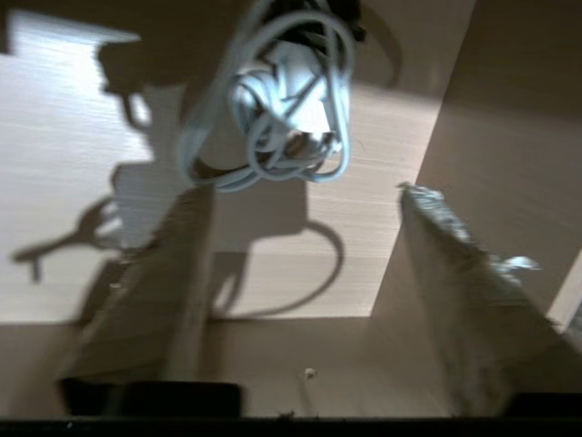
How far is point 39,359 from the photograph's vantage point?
21.9cm

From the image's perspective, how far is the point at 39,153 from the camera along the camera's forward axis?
0.208 m

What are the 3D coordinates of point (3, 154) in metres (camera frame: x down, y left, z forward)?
(-0.035, 0.155, 0.203)

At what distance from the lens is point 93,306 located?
25.1 cm

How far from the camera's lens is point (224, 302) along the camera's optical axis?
272 mm

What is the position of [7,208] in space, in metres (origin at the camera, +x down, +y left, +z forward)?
(-0.006, 0.162, 0.214)

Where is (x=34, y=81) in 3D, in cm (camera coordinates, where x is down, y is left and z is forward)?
(-7.1, 13.2, 19.4)

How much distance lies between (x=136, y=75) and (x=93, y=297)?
5.66 inches

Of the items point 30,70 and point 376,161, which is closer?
point 30,70

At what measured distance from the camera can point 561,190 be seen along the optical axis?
7.59 inches

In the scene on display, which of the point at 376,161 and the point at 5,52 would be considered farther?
the point at 376,161

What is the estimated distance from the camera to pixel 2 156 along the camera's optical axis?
0.203 m

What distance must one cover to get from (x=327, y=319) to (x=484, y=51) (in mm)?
209

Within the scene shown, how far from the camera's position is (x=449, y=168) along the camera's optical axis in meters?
0.256

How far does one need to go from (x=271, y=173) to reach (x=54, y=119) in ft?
0.398

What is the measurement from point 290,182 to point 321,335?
11.6 cm

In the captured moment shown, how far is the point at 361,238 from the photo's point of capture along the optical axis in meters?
0.285

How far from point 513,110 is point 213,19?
170 mm

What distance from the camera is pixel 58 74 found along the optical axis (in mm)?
196

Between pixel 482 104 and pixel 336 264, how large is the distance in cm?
14.1
